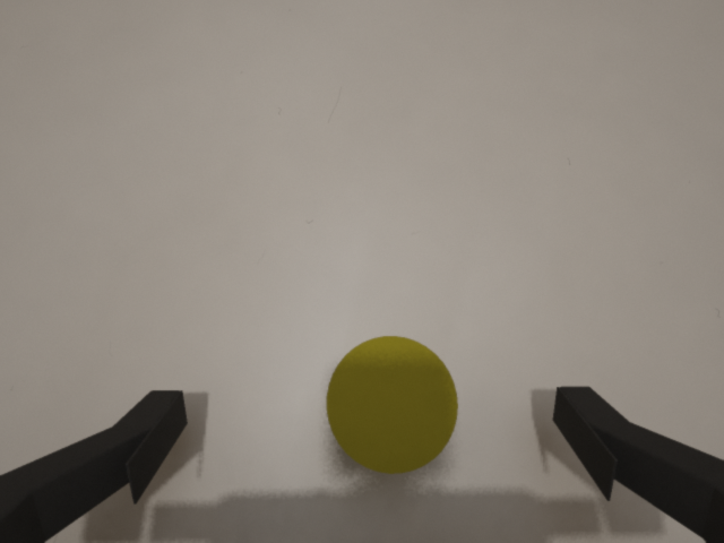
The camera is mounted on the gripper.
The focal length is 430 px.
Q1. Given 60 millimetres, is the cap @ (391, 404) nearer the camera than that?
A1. No.

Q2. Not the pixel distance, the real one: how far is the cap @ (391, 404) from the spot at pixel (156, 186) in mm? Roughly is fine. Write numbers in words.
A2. One hundred twenty-three millimetres.

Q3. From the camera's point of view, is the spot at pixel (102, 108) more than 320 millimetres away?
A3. No.

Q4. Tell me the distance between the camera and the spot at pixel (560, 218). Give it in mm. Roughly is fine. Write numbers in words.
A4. One hundred sixty-eight millimetres.

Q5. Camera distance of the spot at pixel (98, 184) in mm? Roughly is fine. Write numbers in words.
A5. One hundred sixty-six millimetres.

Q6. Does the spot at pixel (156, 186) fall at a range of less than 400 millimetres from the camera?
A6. Yes.

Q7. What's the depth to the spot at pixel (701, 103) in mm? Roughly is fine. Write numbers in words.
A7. One hundred eighty-six millimetres.

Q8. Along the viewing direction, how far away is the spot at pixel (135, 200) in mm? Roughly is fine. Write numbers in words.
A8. One hundred sixty-five millimetres.

